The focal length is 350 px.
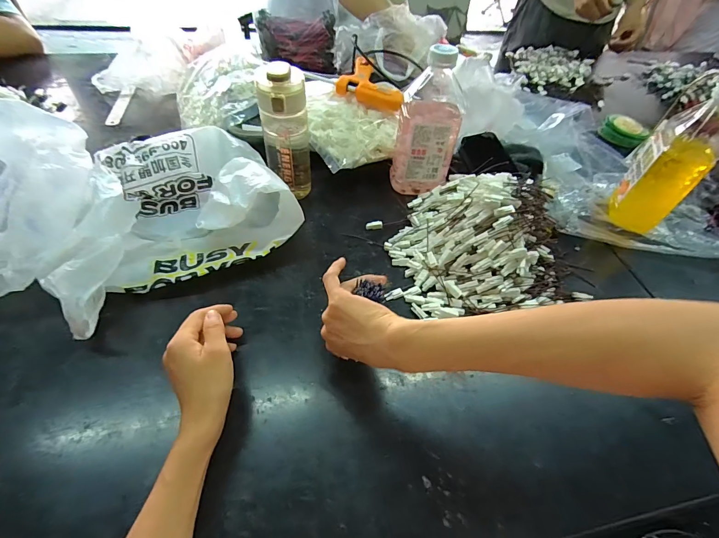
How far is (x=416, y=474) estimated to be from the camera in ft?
1.141

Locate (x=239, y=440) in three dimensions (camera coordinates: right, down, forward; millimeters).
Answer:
(-121, 174, 357)

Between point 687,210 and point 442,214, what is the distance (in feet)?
1.610

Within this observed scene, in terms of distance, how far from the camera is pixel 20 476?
331 mm

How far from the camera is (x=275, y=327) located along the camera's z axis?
44.0cm

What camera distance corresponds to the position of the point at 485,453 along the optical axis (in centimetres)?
36.5

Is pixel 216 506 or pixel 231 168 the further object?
pixel 231 168

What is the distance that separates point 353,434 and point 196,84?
0.698 m

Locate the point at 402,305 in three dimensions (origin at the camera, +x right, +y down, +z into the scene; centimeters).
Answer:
(5.8, 4.9, 47.5)

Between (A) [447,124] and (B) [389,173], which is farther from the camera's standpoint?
(B) [389,173]

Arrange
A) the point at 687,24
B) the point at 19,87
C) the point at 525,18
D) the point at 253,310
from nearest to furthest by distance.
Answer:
the point at 253,310 → the point at 19,87 → the point at 525,18 → the point at 687,24

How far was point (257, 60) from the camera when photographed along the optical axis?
0.681 meters

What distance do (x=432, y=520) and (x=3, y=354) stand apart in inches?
19.69

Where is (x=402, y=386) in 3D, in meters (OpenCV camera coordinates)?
(0.050, 0.134, 0.403)

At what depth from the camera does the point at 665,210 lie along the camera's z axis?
56.3 centimetres

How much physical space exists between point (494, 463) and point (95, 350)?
1.523ft

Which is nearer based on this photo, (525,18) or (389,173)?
(389,173)

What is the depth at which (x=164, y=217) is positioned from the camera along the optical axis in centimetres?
51.7

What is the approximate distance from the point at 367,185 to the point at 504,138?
0.296 m

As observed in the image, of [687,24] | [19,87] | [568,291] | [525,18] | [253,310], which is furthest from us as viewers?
[687,24]

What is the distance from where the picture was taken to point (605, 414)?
387 millimetres

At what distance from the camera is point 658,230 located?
61.5cm

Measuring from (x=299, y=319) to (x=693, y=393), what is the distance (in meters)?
0.363
